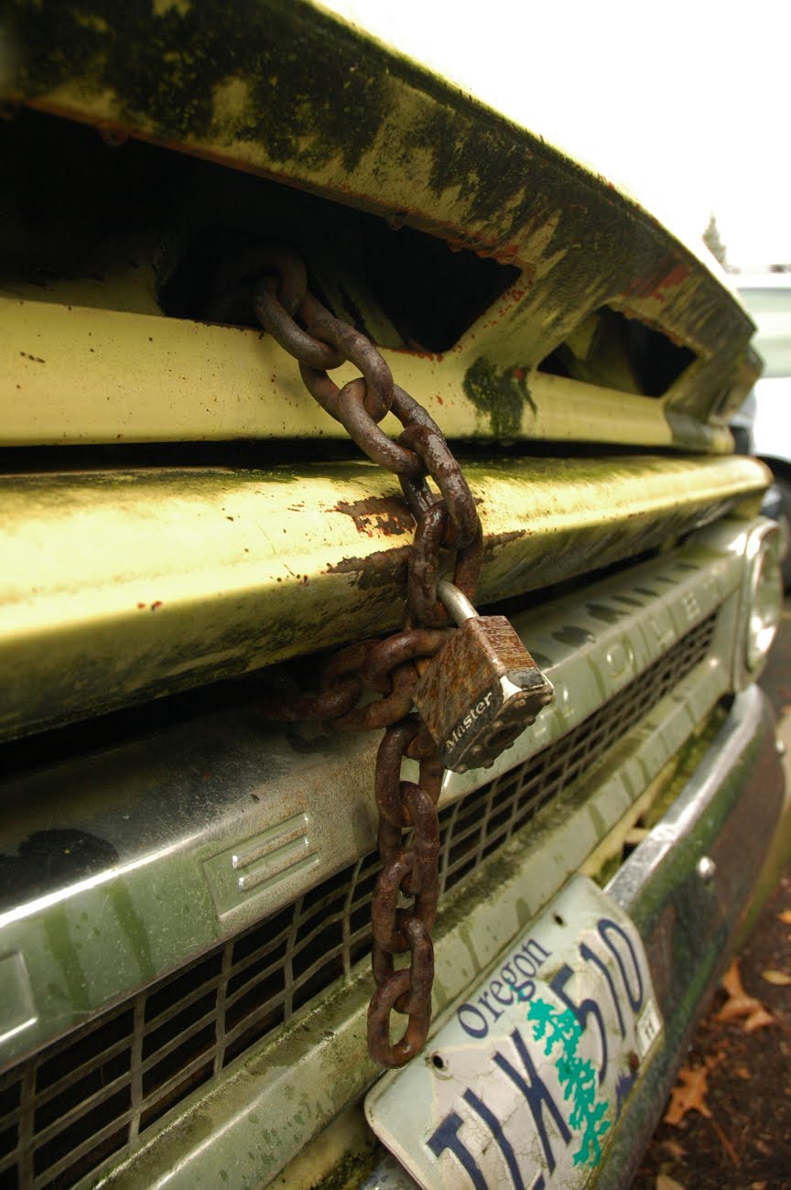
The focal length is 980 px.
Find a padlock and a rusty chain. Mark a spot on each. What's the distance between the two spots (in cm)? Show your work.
Padlock: pixel (480, 686), depth ≈ 39.4 cm
Rusty chain: pixel (384, 655), depth ≈ 42.7 cm
Gap across the image ≈ 4.0 cm
Depth gap = 42.7 − 39.4 = 3.3 cm
Total distance = √(gap across the image² + depth gap²) = √(4.0² + 3.3²) = 5.2 cm
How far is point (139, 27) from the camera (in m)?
0.341
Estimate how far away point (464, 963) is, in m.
0.623
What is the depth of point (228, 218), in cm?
48.7
